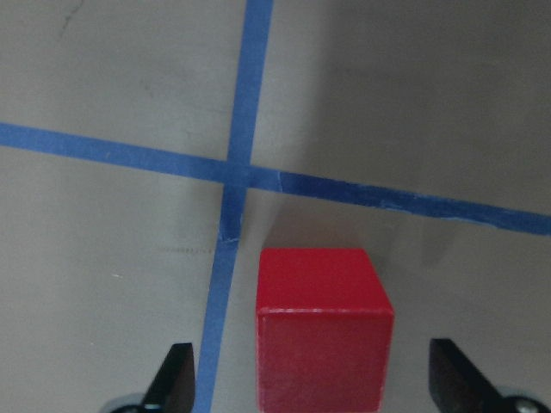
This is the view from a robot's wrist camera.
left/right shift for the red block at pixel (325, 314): Right by 5 millimeters
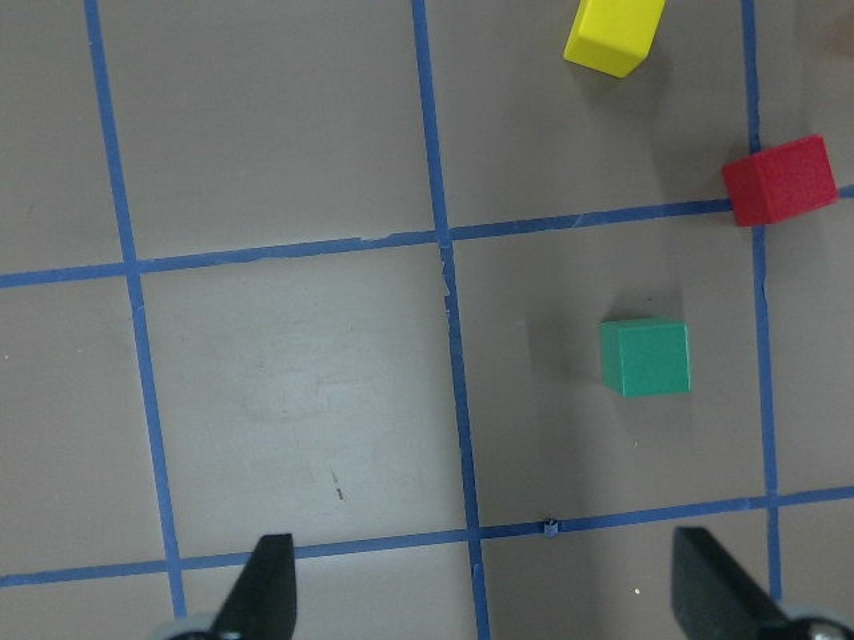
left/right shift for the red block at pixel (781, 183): Right by 227 millimeters
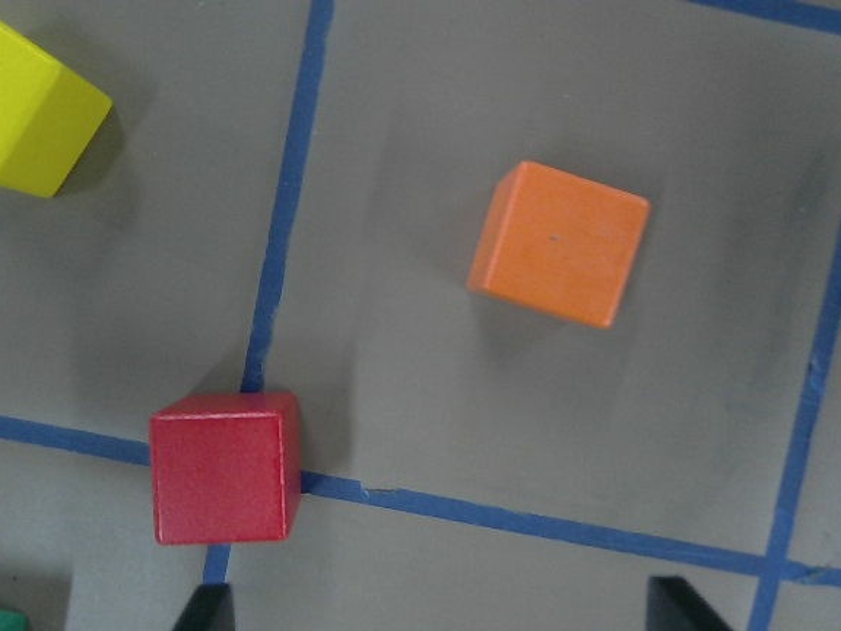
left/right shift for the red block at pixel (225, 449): Left by 70 millimeters
